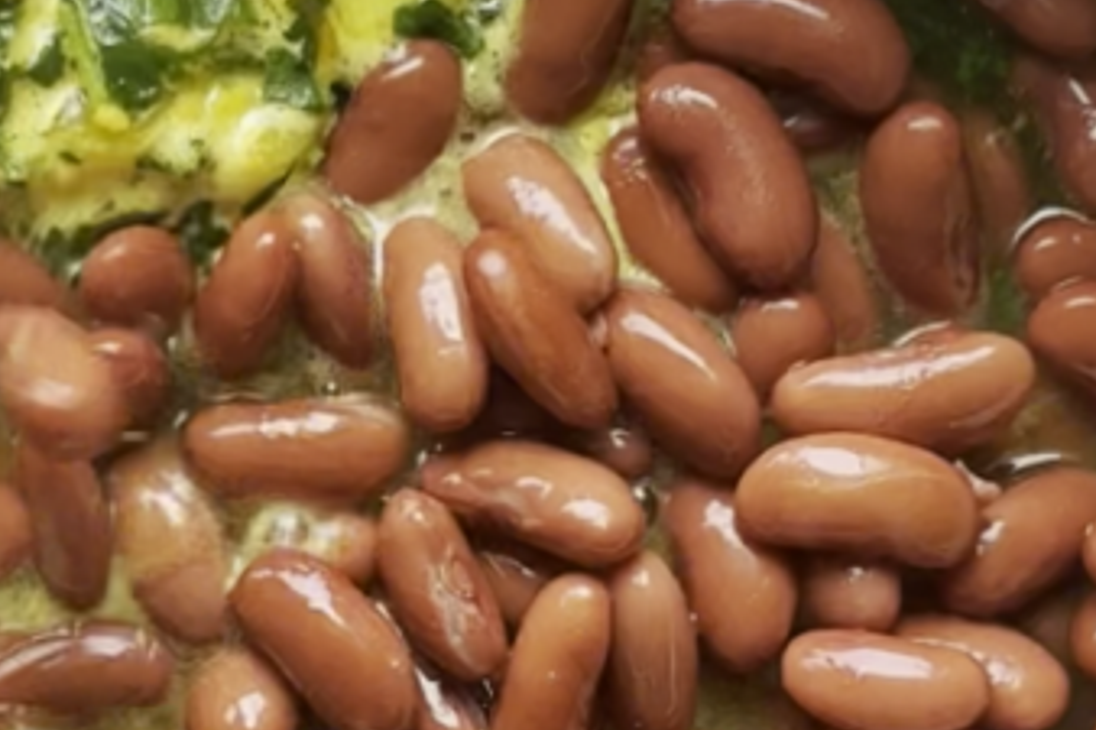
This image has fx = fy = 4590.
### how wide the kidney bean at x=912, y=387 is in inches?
0.3 inches

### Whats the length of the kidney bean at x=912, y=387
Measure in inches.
0.7 inches

